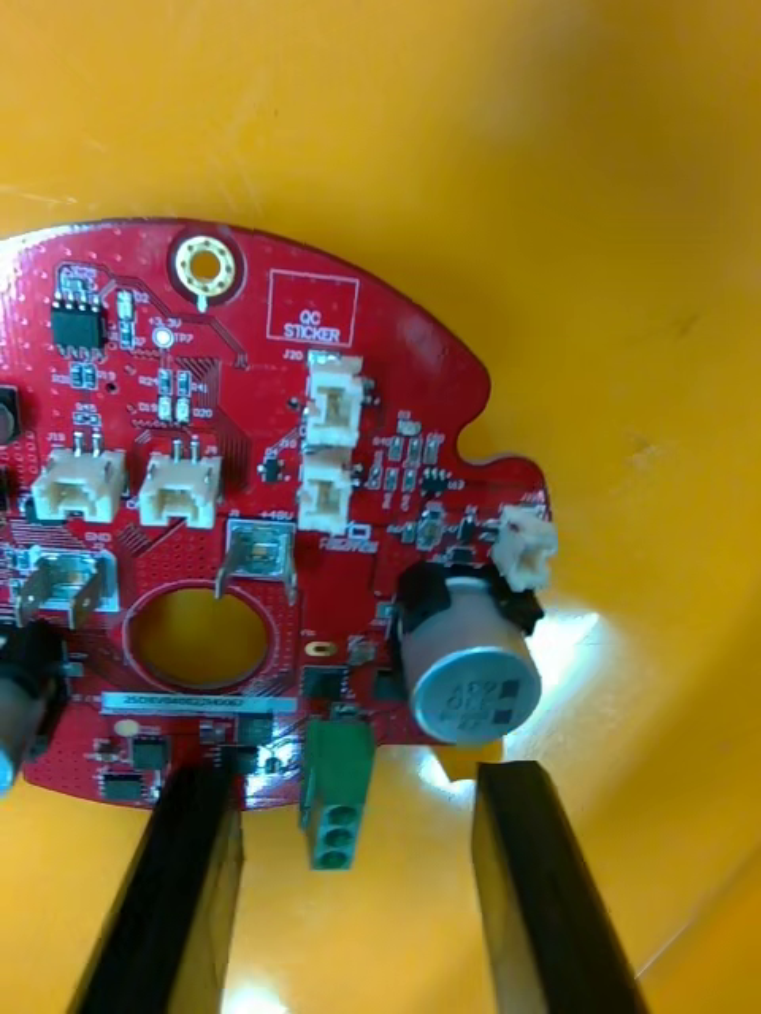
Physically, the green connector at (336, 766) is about 2.3 centimeters in length.
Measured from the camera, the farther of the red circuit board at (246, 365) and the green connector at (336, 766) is the green connector.
